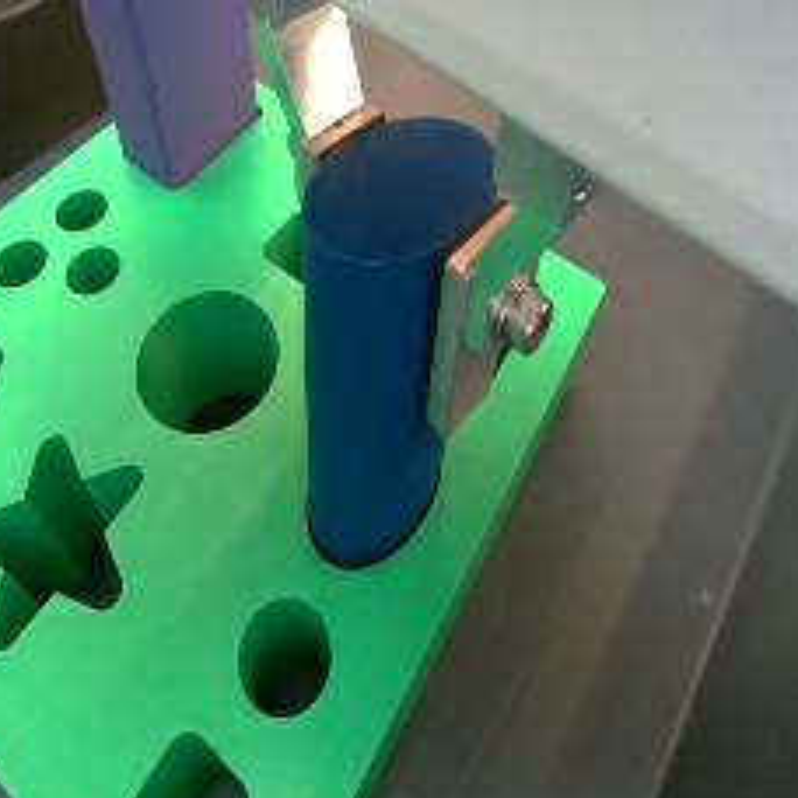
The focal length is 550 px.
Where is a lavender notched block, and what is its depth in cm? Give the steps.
Pixel: (176, 71)
Endpoints: (108, 95), (251, 81)
Span in pixels = √((251 − 108)² + (95 − 81)²) = 144 px
Real span ≈ 6.4 cm
Distance = focal length × real span ÷ span in pixels = 550 × 6.4 ÷ 144 = 24.4 cm
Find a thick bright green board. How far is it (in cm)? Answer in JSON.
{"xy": [71, 348], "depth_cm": 20.5}
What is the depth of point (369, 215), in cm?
11.8
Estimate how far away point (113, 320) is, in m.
0.211
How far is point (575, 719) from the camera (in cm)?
19.9
